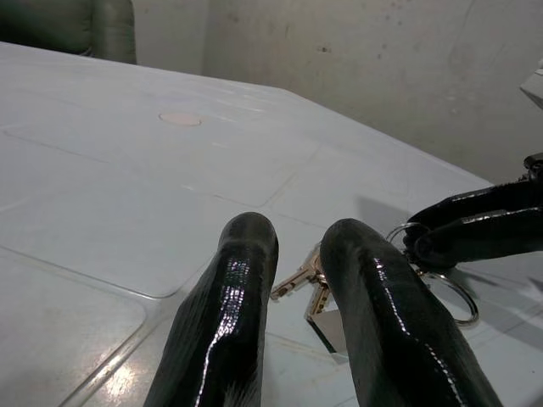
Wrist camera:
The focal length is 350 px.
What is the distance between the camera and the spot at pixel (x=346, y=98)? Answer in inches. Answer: 35.3 inches.
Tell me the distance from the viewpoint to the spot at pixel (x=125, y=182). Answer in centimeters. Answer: 24.8 centimeters.
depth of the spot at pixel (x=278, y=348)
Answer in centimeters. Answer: 15.2 centimeters.
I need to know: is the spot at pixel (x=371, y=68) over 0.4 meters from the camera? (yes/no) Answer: Yes.
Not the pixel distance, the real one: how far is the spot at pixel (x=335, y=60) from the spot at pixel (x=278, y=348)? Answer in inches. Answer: 35.1 inches.
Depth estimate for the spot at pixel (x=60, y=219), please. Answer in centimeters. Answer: 19.4 centimeters.
